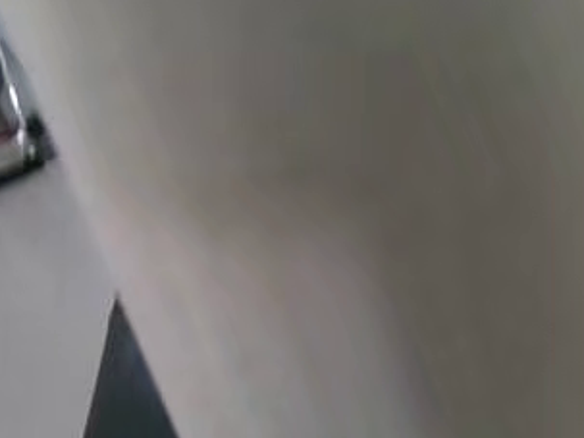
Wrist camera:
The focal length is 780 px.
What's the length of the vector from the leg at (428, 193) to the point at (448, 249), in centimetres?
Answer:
0.4
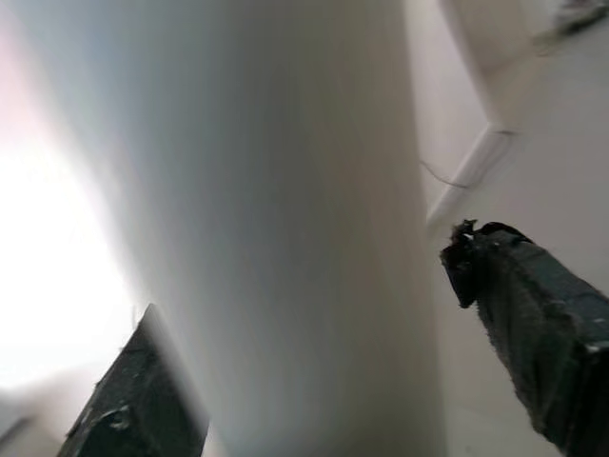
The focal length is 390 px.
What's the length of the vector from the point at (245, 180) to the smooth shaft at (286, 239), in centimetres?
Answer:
1.1
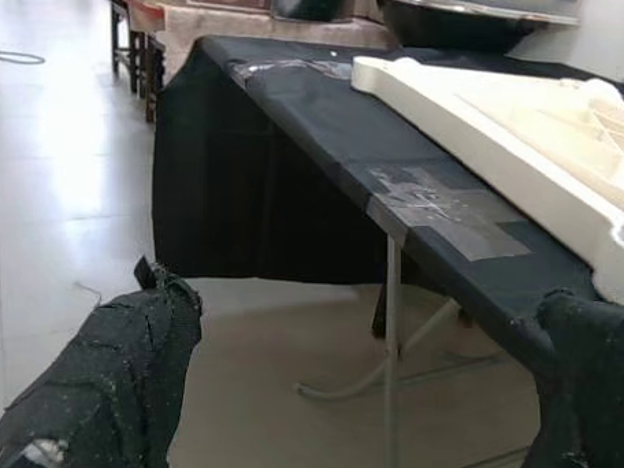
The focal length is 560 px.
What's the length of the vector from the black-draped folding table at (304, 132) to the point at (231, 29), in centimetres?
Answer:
80.1
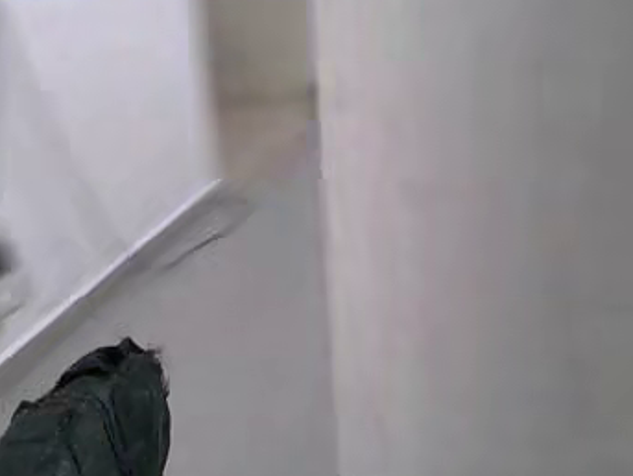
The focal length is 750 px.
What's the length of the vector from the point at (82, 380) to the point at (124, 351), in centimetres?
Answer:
1.0
